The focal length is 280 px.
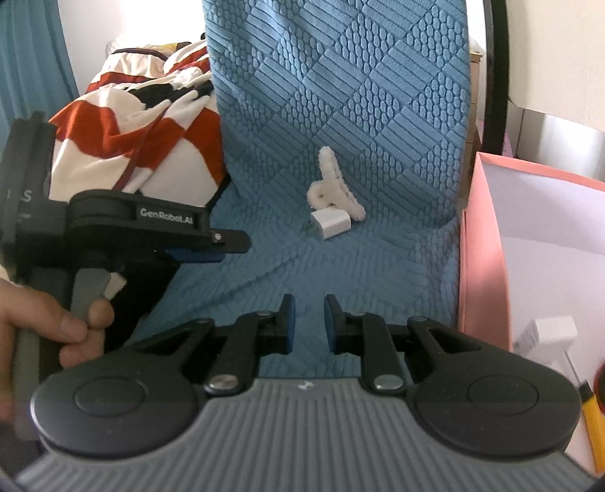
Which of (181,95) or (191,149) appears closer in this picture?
(191,149)

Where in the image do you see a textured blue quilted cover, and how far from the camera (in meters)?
(340, 112), 0.340 meters

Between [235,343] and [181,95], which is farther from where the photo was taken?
[181,95]

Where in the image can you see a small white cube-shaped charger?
(331, 224)

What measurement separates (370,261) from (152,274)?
0.288 meters

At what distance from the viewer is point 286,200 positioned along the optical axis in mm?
430

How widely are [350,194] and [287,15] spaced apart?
0.884 ft

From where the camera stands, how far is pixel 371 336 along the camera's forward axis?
0.077m

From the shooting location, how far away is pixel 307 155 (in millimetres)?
394

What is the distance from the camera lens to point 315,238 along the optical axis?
383 mm

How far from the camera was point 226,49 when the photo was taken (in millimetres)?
320

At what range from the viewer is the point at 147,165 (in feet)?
1.024

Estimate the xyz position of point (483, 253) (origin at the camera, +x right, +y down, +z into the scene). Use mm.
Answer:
(154, 19, 207)

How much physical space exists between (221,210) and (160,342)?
0.367 m

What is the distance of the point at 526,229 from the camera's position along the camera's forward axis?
0.986ft

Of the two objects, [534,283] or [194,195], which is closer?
[534,283]

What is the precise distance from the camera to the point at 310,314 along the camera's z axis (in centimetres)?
28.9

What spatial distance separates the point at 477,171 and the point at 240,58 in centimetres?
34.5

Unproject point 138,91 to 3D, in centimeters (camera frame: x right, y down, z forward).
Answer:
(-34.4, -28.5, 43.3)
